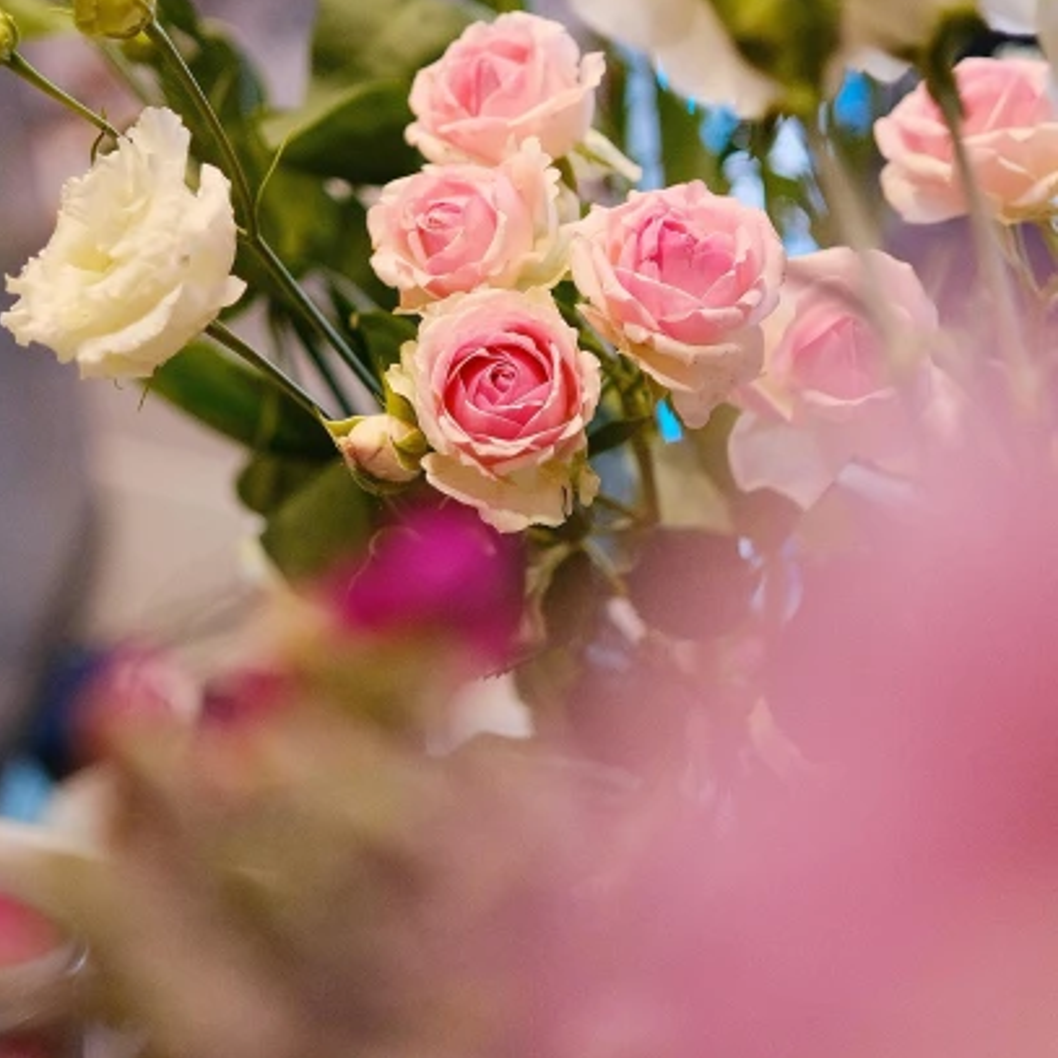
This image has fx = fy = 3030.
The pink rose @ (840, 378) — depth (m)? Leave out the unit. 0.548
Distance, the point at (523, 456) to the pink rose @ (840, 378) (m)? Leave out the unit. 0.061
Depth-wise, the point at (523, 456) or the point at (864, 747): which comes first? point at (864, 747)
